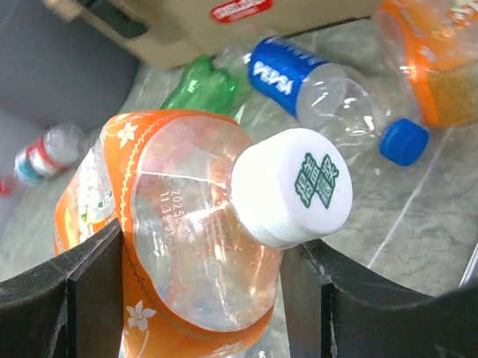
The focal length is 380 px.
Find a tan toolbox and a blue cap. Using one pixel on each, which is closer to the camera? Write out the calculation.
Tan toolbox: at (182, 1), depth ≈ 40.4 cm
Blue cap: at (403, 143), depth ≈ 25.7 cm
Comparison: 25.7 < 40.4
Closer to the camera: blue cap
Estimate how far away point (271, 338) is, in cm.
29.1
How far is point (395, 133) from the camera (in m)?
0.260
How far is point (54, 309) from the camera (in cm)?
7.3
